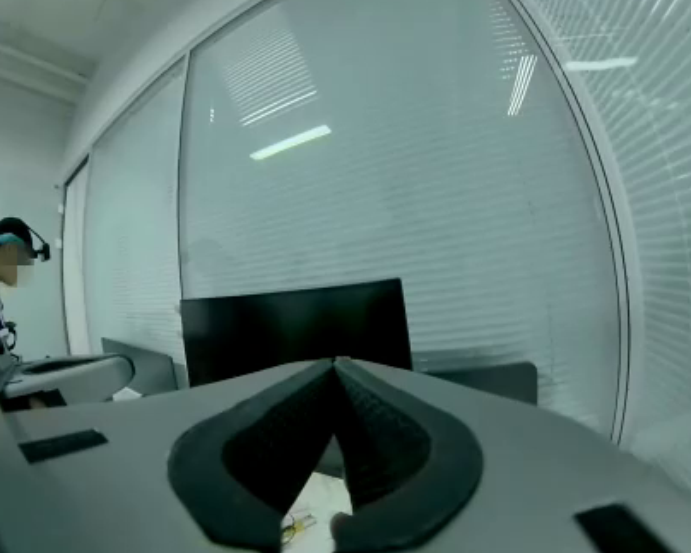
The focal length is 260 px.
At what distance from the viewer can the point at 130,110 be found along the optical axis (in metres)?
1.053

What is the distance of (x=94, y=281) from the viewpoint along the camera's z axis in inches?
48.76

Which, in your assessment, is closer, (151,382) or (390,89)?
(390,89)

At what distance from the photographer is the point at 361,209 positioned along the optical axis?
602 mm

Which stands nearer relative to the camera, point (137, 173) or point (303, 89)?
point (303, 89)

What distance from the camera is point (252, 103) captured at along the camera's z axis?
2.306 ft

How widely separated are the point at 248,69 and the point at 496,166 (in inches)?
34.38

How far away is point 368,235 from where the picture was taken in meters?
0.601

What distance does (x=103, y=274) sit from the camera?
117.3 centimetres

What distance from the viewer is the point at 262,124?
69.1 cm

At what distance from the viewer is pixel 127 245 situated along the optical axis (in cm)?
103.2

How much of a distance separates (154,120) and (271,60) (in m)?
0.747

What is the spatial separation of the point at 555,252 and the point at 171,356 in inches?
49.46

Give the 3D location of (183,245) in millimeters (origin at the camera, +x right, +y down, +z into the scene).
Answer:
(-595, -98, 849)

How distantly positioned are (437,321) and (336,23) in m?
0.911

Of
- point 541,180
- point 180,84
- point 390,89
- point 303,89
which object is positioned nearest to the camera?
point 541,180

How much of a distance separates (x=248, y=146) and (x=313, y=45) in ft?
1.280

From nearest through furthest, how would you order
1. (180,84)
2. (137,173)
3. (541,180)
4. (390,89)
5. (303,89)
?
(541,180) → (390,89) → (303,89) → (180,84) → (137,173)

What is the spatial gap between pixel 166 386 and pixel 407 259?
1037 millimetres

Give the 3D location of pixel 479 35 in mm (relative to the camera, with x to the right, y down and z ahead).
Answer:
(353, -590, 439)

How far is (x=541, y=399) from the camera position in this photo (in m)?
0.487

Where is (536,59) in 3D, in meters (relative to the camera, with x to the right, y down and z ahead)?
(0.467, -0.491, 0.400)

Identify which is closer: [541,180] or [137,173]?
[541,180]
